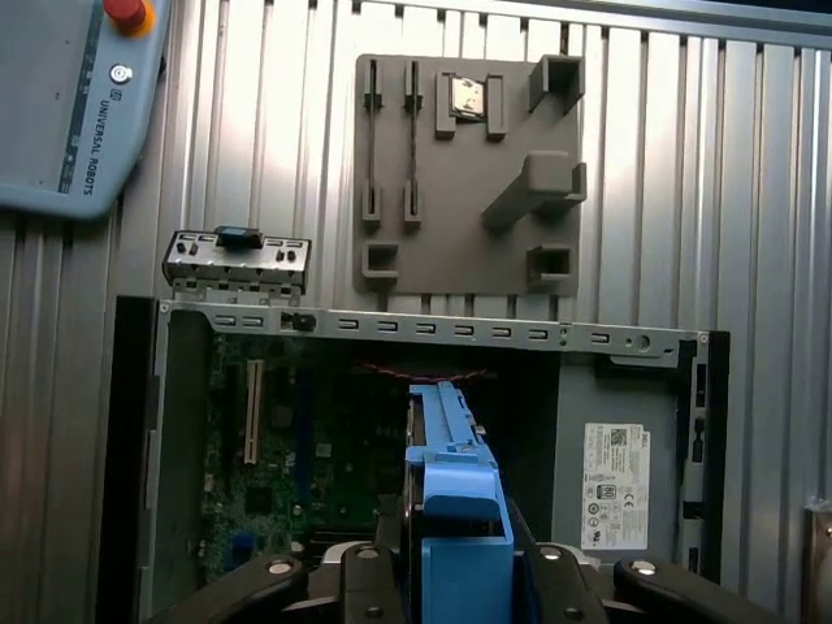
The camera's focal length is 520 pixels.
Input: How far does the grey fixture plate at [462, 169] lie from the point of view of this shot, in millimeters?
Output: Looks like 464mm.
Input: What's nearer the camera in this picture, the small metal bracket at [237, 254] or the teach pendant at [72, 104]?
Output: That would be the small metal bracket.
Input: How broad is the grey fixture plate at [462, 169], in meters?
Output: 0.202m, roughly.
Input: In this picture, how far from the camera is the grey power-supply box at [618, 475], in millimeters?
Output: 315mm, roughly.
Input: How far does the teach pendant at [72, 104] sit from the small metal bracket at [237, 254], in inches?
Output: roughly 9.1in
